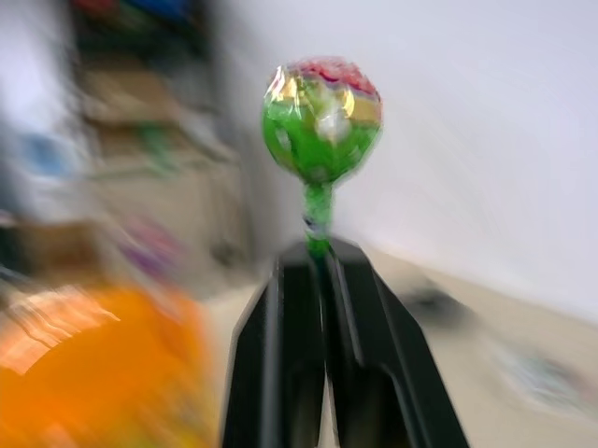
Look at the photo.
Prompt: Give the depth of the spot at pixel (372,282) relative to the camera.
A. 113 millimeters B. 73 millimeters
Response: B.

Prompt: Find out if the spot at pixel (292,137) is farther than 200 millimeters from the camera
A. Yes B. No
Response: B.

Prompt: Out of the spot at pixel (520,370) and the spot at pixel (374,129), which one is the farther away?
A. the spot at pixel (520,370) B. the spot at pixel (374,129)
Response: A.

Prompt: depth of the spot at pixel (350,88)
A. 161 millimeters B. 89 millimeters
Response: B.

Prompt: Next, the distance between the spot at pixel (351,120) and the spot at pixel (292,137).
Response: 14 millimeters.

Prompt: Between the spot at pixel (372,282) and the spot at pixel (520,370), how far is it?
A. 231 millimeters B. 439 millimeters C. 121 millimeters D. 837 millimeters
Response: B.

Prompt: Estimate the camera's range to the spot at pixel (351,120).
A. 51 millimeters B. 30 millimeters C. 87 millimeters D. 147 millimeters
Response: C.

Prompt: what depth is the spot at pixel (326,143) at
A. 136 millimeters B. 343 millimeters C. 216 millimeters D. 86 millimeters
Response: D.

